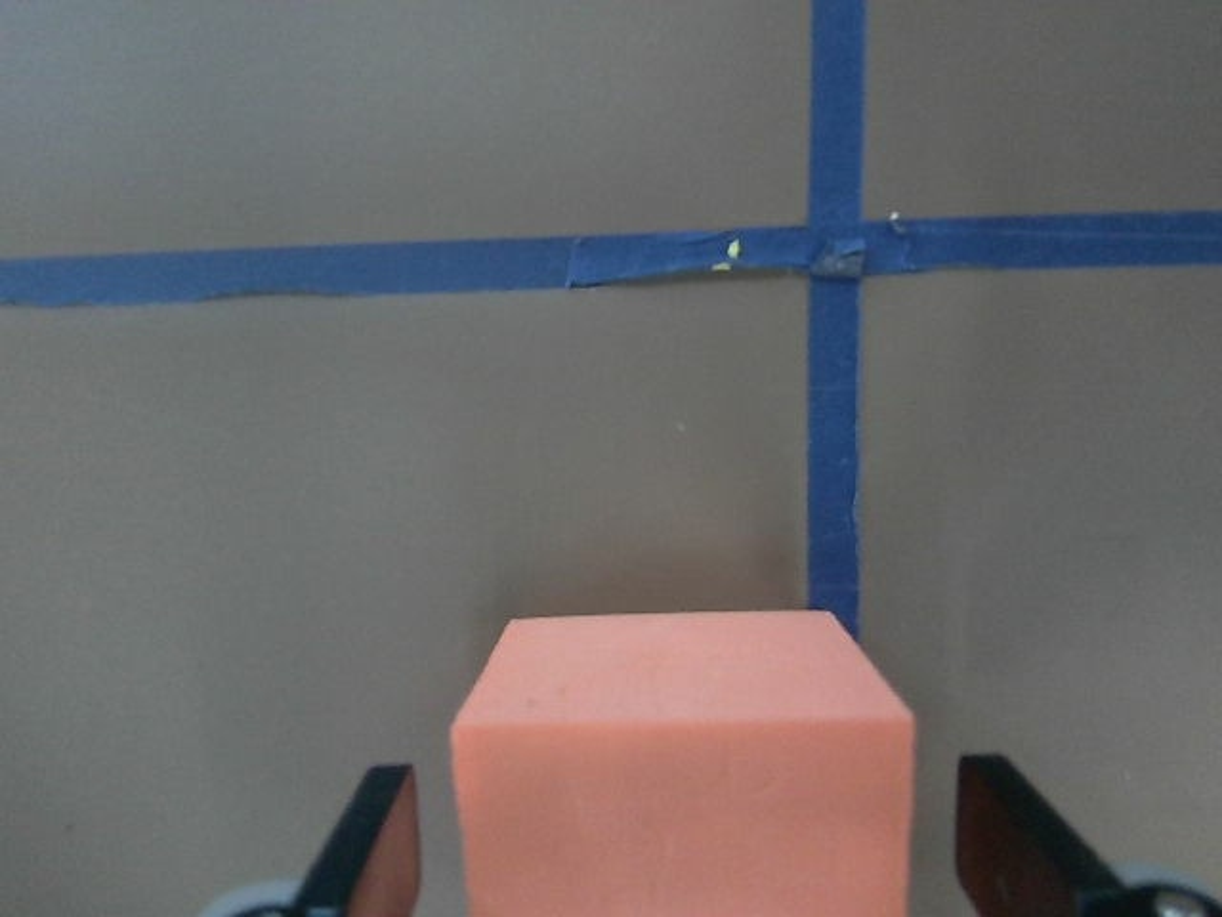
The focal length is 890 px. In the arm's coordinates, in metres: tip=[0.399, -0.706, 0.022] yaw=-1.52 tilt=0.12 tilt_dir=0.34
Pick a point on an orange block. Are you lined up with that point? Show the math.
Orange block: pixel (707, 763)
Where the gripper would land: (681, 780)
Offset right in the image ≈ 0.003 m
Offset up in the image ≈ 0.019 m
Image right, in the arm's axes = (cos(yaw), sin(yaw)) = (cos(-1.52), sin(-1.52)) = (0.051, -0.999)
Image up, in the arm's axes = (-sin(yaw), cos(yaw)) = (0.999, 0.051)
Move = offset right × image right + offset up × image up = 0.003 × (0.051, -0.999) + 0.019 × (0.999, 0.051) = (0.019, -0.002) m
Goal = tip + move = (0.399, -0.706) + (0.019, -0.002) = (0.418, -0.708) m
Length of the move = √(0.019² + (-0.002)²) = 0.019 m
Lined up (within 0.02 m)? 0.019 < 0.02, so yes
